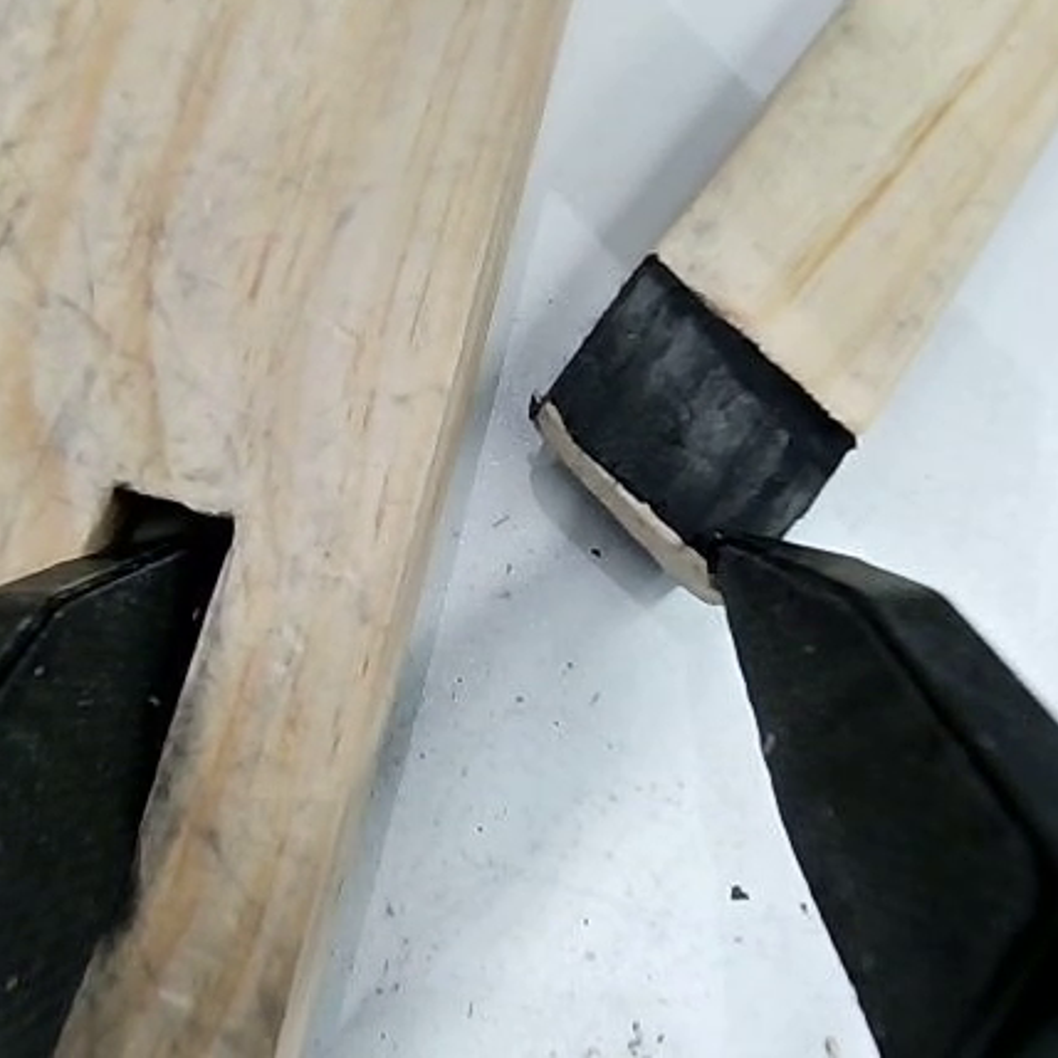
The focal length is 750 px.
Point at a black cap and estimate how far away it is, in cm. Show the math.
Location: (708, 428)
Edges: (592, 335), (803, 510)
Apparent size = √((803 - 592)² + (510 - 335)²) = 274 px
Physical size ≈ 3.5 cm
Depth = focal length × physical size / apparent size = 750 × 3.5 / 274 = 9.6 cm
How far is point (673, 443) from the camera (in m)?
0.097
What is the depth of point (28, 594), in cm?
6.9
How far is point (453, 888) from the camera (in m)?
0.099
